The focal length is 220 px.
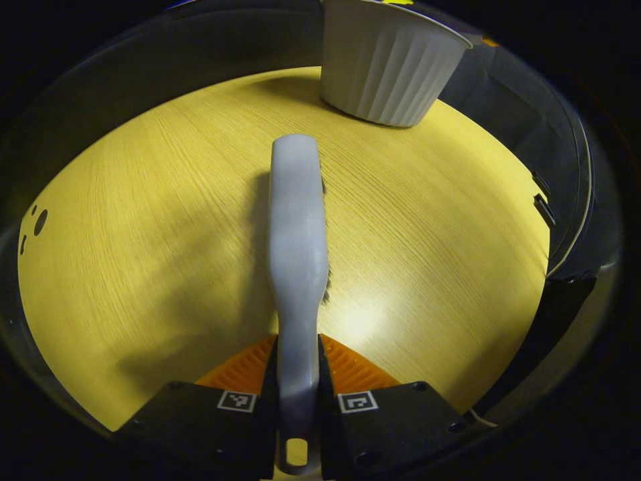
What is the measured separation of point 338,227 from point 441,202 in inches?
4.94

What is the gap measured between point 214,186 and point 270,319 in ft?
0.445

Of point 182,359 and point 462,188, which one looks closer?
point 182,359

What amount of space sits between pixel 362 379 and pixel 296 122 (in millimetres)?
279

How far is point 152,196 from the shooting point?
0.503 feet

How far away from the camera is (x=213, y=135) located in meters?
0.194

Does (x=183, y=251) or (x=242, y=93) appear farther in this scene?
(x=242, y=93)

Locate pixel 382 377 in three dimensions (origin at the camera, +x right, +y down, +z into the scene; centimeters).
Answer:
(3.3, 7.5, 8.2)

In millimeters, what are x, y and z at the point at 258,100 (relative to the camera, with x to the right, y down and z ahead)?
(-81, -229, 235)

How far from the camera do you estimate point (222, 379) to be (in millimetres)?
73

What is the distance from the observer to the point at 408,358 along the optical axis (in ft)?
0.454

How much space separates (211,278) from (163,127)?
0.249 meters

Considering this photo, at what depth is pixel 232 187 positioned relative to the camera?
0.558ft

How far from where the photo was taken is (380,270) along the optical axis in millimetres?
162

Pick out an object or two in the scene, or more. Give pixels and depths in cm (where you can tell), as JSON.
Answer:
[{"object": "bin", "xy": [388, 64]}, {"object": "wooden desktop", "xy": [152, 227], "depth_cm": 14.3}, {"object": "grey small broom", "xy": [296, 220]}]

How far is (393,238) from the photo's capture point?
0.575 ft

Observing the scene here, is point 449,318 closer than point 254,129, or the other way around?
point 449,318

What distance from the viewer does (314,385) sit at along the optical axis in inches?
3.23
